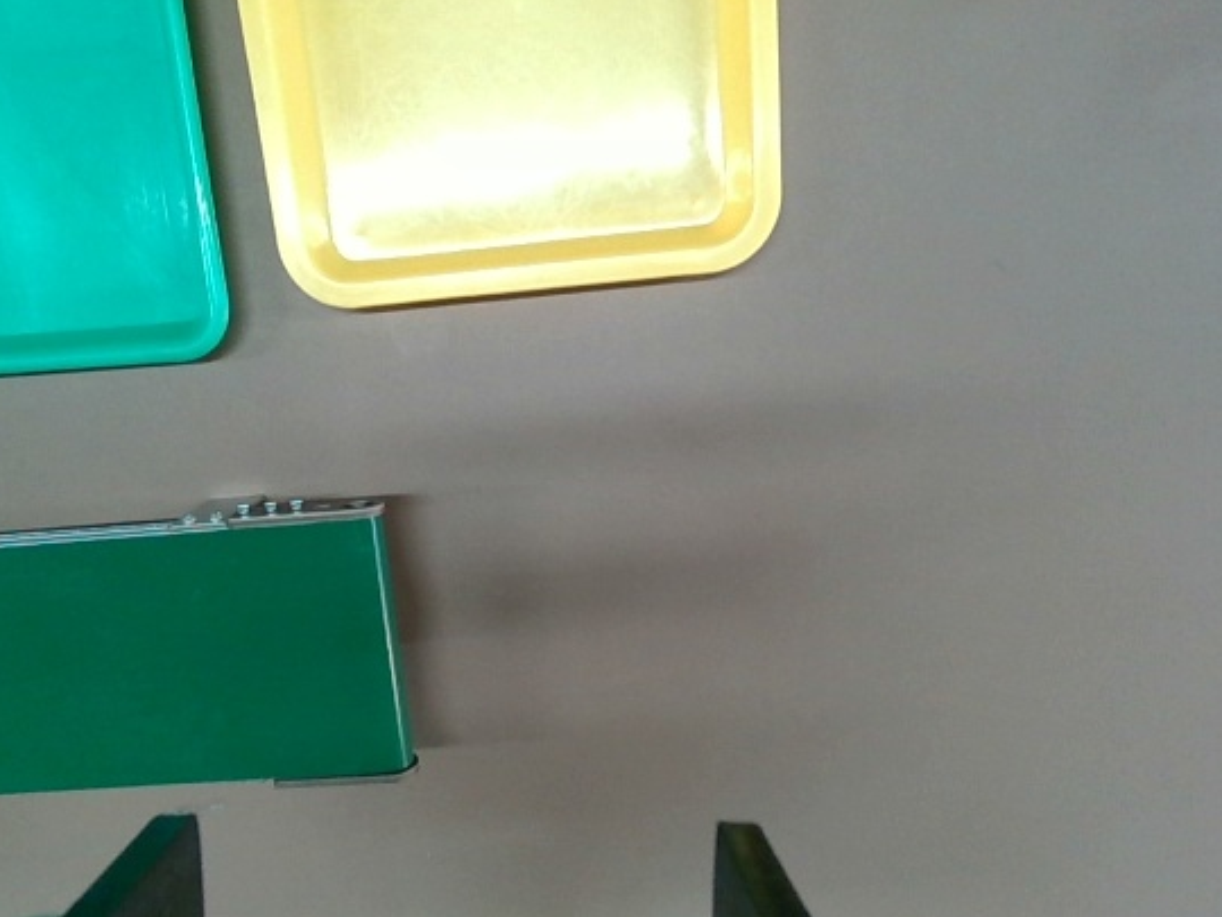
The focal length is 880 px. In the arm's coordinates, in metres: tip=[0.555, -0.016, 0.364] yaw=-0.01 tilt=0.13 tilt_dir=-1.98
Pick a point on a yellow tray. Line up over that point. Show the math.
Yellow tray: pixel (476, 136)
Spot straight below the gripper: (530, 482)
Gap right in the image ≈ -0.027 m
Gap up in the image ≈ 0.191 m
Image right, in the arm's axes = (cos(yaw), sin(yaw)) = (cos(-0.01), sin(-0.01)) = (1.000, -0.010)
Image up, in the arm's axes = (-sin(yaw), cos(yaw)) = (0.010, 1.000)
Move = gap right × image right + gap up × image up = -0.027 × (1.000, -0.010) + 0.191 × (0.010, 1.000) = (-0.025, 0.191) m
New position = tip + move = (0.555, -0.016) + (-0.025, 0.191) = (0.530, 0.175) m
Length of the move = √((-0.025)² + 0.191²) = 0.193 m
Lined up before moving (within 0.02 m)? 0.193 ≥ 0.02, so no
